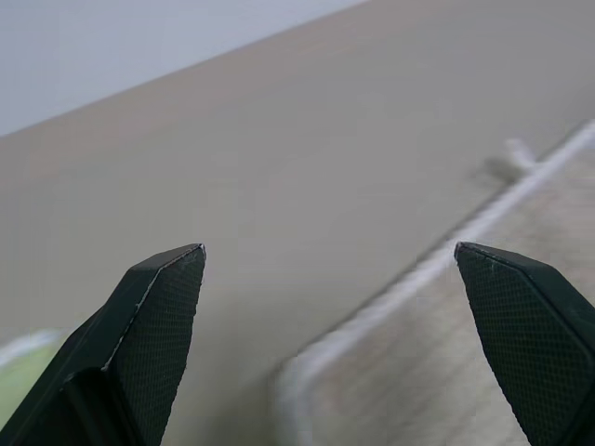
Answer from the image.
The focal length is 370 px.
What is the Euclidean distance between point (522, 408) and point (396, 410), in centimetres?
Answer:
They're about 8.1 cm apart.
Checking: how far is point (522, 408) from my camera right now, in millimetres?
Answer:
Point (522, 408) sits about 73 mm away.
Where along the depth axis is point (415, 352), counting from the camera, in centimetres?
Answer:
16.0 cm.
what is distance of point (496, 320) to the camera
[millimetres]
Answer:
Close to 83 mm.
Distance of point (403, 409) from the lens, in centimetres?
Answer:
I'd say 14.5 cm.
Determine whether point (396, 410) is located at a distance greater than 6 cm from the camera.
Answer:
Yep
